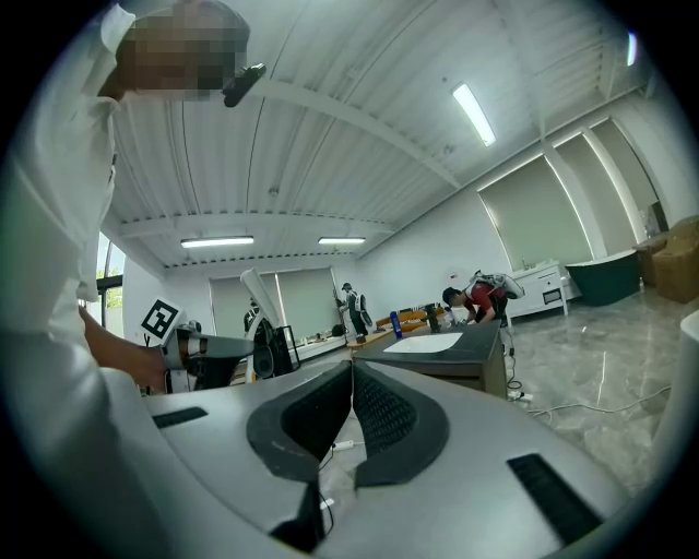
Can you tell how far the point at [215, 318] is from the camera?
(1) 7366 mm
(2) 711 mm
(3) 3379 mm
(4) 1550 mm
3

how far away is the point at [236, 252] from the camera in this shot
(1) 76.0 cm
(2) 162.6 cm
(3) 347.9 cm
3

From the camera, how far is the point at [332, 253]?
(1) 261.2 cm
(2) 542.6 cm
2

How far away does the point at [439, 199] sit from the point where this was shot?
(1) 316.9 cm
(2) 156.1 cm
1

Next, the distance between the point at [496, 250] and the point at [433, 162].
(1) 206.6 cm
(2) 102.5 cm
1

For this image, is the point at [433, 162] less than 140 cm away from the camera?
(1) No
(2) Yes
1

